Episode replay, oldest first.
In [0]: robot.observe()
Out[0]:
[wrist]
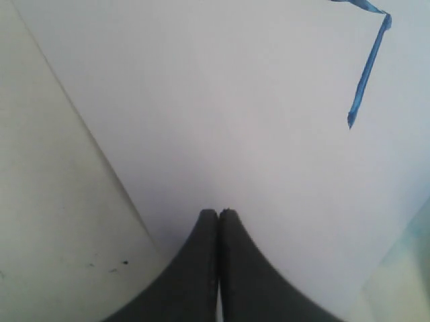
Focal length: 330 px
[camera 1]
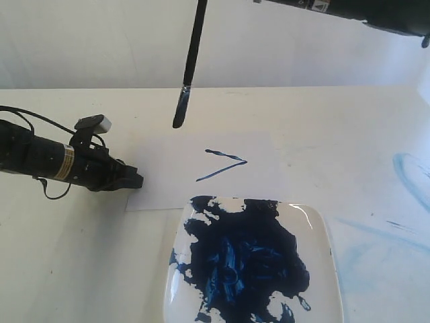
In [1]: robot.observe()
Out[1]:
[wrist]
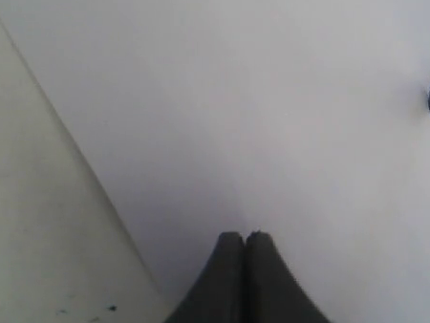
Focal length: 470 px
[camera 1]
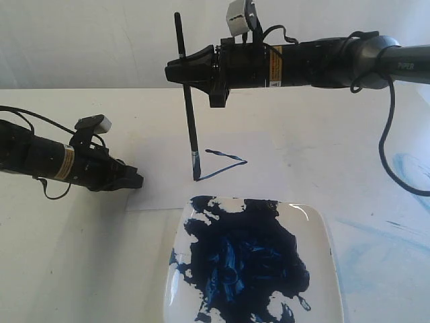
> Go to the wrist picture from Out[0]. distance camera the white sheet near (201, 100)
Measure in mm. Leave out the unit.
151
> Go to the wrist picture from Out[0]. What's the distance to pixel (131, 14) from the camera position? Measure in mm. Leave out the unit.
150
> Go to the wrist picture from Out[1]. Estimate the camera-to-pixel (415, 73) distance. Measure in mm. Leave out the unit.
189
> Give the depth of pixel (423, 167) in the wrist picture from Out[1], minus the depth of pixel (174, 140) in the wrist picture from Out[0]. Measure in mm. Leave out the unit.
36
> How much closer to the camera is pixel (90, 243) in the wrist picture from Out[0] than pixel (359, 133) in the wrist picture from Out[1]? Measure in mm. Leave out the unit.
55
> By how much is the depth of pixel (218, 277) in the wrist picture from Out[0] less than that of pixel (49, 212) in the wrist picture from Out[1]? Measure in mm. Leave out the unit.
23
